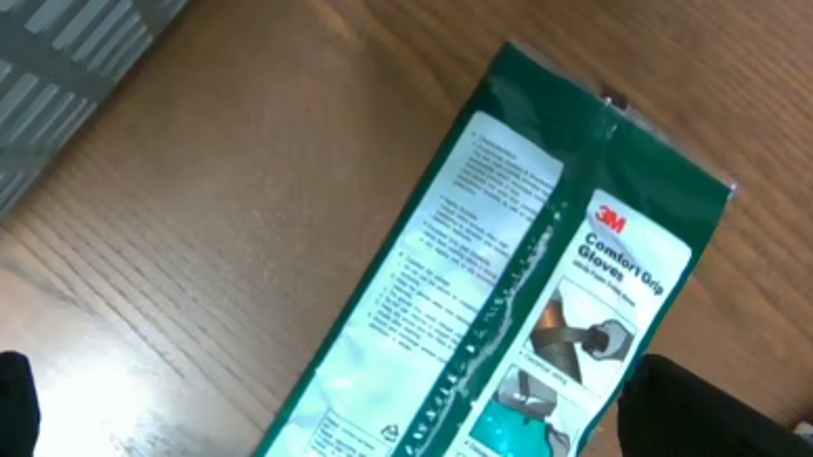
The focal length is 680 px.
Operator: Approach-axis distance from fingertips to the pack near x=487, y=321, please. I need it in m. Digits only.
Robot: 0.186
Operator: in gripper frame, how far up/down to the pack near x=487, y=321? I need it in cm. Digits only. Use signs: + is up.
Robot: -14.3
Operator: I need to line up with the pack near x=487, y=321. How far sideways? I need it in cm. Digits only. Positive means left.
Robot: -7.8
